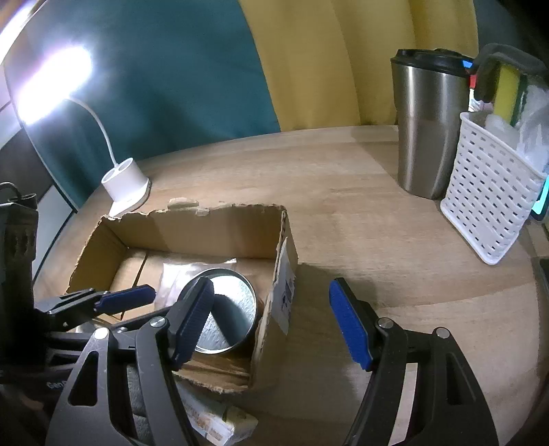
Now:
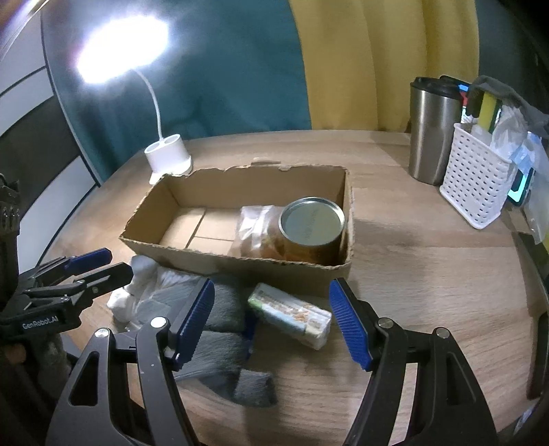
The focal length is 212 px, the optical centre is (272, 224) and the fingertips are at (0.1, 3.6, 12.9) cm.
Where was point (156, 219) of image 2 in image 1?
[102, 265]
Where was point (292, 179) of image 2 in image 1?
[215, 224]
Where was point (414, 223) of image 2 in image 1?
[403, 266]
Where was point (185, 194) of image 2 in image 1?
[126, 235]
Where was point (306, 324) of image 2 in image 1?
[207, 432]
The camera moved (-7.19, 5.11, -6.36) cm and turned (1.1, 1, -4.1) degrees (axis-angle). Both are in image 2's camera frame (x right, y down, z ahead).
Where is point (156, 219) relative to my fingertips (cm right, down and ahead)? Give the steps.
Match in image 1: (102, 265)
Lens distortion: too large to triangulate
Depth ≈ 27.1 cm
Right of the camera ≈ -16.6 cm
Down from the camera ≈ -0.8 cm
From the fingertips = (right, down, depth) - fingertips = (-16.6, -0.8, 27.1) - (0.1, 3.6, 12.9) = (-16.7, -4.4, 14.2) cm
Between the fingers? no
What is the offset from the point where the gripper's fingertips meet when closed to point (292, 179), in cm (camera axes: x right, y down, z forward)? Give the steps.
Match in image 1: (215, 224)
Lens distortion: small
Without the rotation = (215, 224) rotated by (-1.1, -1, 4.1) degrees = (211, 224)
Disparity in x = 211 - 292 = -81 px
Pixels from centre = 211 - 272 = -61 px
Depth = (focal length · move right - pixels from centre · move ahead) / disparity = (212 · (-7.19) - (-61) · (-6.36)) / (-81) = (-1524.28 - 387.96) / (-81) = -1912.24 / (-81) = 23.6 cm
Right of the camera ≈ 2.3 cm
Down from the camera ≈ -5.2 cm
From the fingertips = (right, down, depth) - fingertips = (2.3, -5.2, 23.6) - (0.1, 3.6, 12.9) = (2.2, -8.8, 10.7) cm
Between the fingers? no
